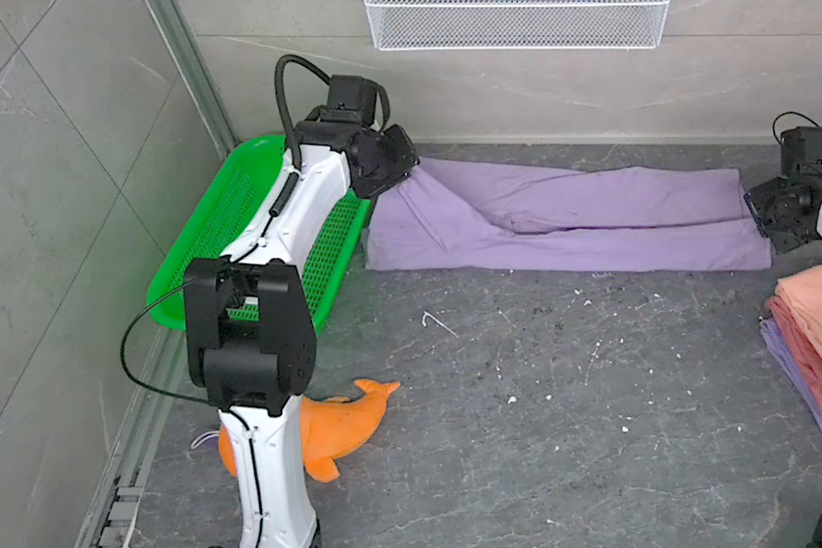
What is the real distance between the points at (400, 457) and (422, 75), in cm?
64.5
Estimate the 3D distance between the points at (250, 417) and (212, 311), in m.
0.108
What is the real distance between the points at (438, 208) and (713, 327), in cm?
46.4
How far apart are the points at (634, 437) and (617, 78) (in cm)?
60.5
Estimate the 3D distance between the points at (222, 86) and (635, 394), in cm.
88.8
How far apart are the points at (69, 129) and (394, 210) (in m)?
0.440
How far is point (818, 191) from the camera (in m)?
0.718
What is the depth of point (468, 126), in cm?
124.6
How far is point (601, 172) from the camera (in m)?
1.162
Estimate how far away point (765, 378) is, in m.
0.934
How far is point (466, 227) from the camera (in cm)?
101.6
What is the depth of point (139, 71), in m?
0.992
